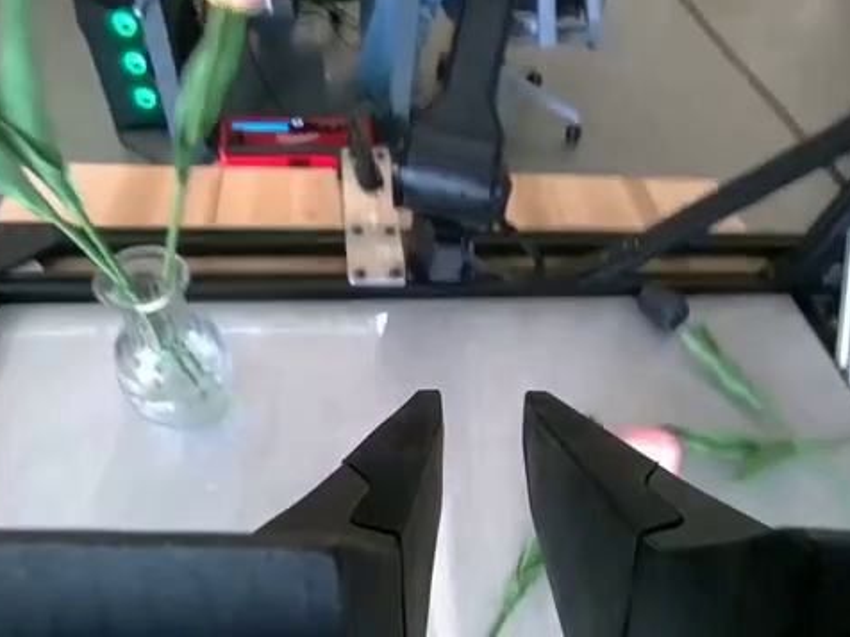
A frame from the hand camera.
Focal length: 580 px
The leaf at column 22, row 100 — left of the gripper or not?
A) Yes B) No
A
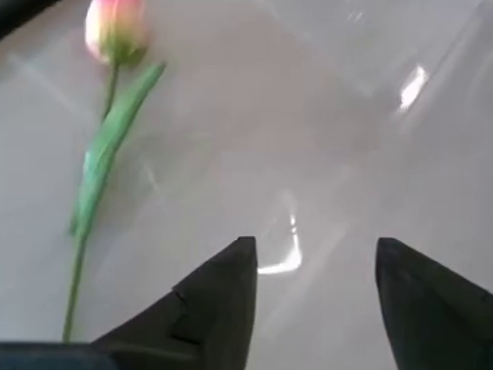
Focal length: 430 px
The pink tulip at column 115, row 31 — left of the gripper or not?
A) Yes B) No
A
